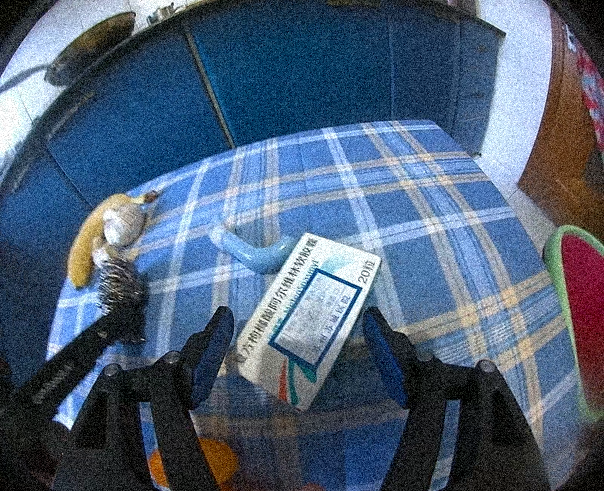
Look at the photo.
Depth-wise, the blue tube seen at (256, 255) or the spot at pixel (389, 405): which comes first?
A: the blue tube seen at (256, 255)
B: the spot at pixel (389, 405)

B: the spot at pixel (389, 405)

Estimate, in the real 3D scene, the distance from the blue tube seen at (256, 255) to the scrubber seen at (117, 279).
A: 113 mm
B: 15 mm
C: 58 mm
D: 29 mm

A: 113 mm

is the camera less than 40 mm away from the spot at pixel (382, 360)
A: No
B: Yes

A: No

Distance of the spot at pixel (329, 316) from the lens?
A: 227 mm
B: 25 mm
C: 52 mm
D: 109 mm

D: 109 mm

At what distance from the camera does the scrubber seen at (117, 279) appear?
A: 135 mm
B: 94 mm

A: 135 mm

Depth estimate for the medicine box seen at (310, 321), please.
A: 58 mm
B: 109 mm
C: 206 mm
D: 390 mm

B: 109 mm

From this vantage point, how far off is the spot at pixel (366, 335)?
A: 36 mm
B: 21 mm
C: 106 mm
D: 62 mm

C: 106 mm

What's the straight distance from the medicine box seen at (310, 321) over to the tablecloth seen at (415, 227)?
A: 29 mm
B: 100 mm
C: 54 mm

B: 100 mm

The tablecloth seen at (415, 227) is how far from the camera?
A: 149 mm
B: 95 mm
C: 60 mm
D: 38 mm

A: 149 mm

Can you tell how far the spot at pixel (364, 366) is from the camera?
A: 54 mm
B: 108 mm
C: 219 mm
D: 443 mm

B: 108 mm

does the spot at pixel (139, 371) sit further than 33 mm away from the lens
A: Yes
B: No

A: Yes

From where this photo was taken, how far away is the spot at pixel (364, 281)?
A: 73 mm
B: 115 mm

B: 115 mm

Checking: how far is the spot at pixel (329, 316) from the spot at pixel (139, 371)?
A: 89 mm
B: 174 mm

A: 89 mm

